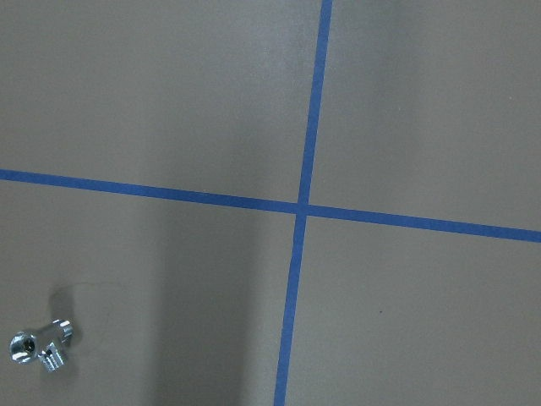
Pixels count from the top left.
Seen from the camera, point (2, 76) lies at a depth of 15.1 inches.
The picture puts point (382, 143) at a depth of 14.3 inches.
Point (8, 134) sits 15.0 inches from the camera.
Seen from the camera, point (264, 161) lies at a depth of 14.5 inches.
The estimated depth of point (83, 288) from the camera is 14.6 inches.
